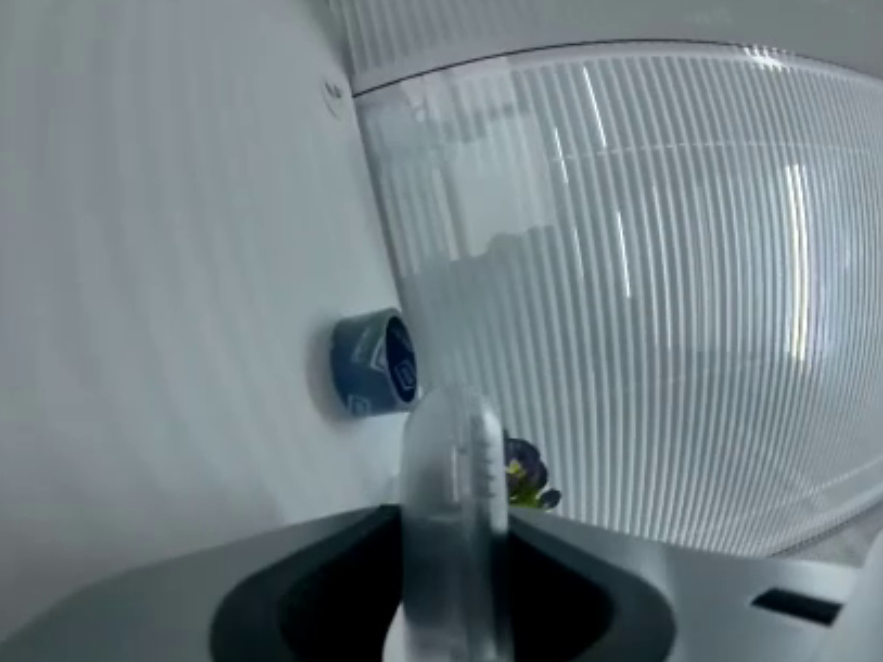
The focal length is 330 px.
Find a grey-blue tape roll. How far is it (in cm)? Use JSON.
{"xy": [372, 365], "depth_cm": 25.7}
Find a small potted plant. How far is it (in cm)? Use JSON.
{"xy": [528, 482], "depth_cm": 29.7}
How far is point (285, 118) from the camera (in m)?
0.24
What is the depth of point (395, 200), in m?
0.44
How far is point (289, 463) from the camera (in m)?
0.20
